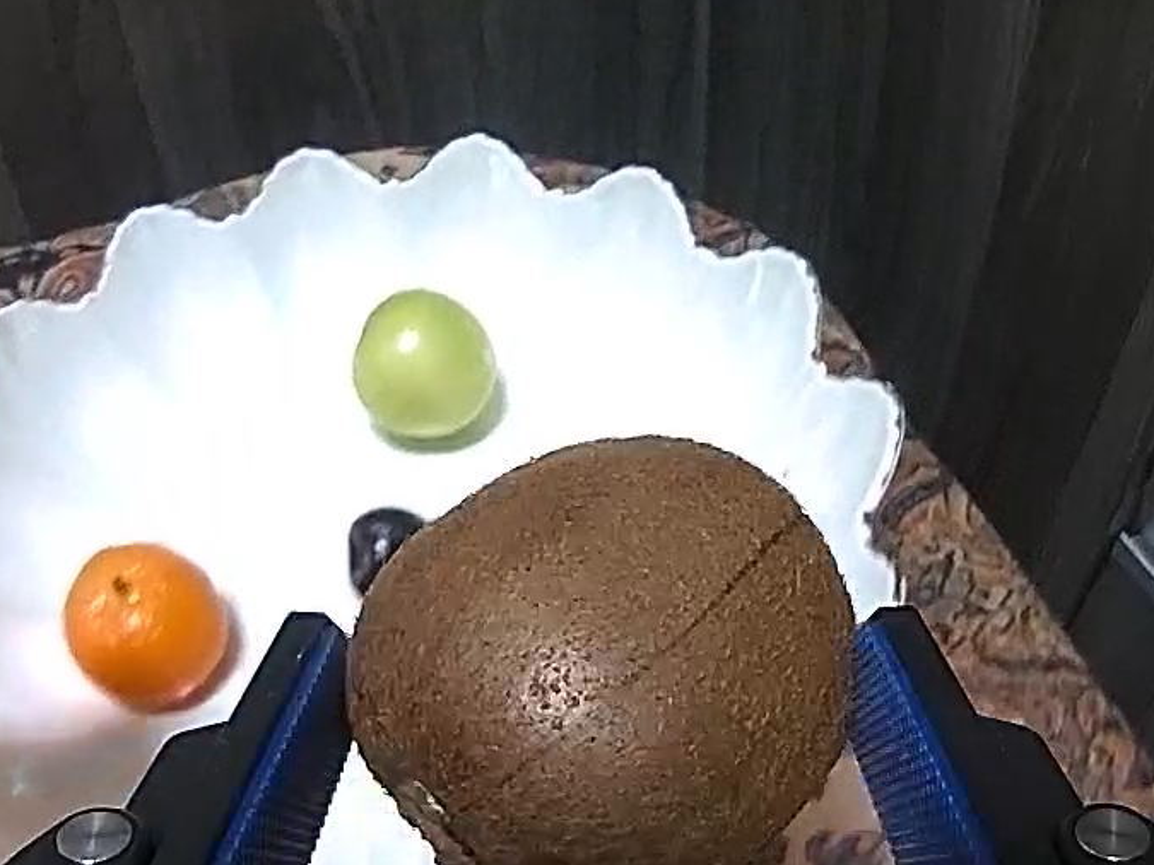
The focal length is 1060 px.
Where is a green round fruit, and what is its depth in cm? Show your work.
Position in the image: (428, 371)
Edge pixels: (424, 289), (424, 441)
Apparent size = 441 − 289 = 152 px
Physical size ≈ 4.9 cm
Depth = focal length × physical size / apparent size = 1060 × 4.9 / 152 = 34.2 cm
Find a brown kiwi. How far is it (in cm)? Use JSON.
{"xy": [599, 672], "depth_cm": 10.0}
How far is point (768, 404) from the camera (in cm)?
31.5
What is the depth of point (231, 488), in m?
0.339
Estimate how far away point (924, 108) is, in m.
0.448
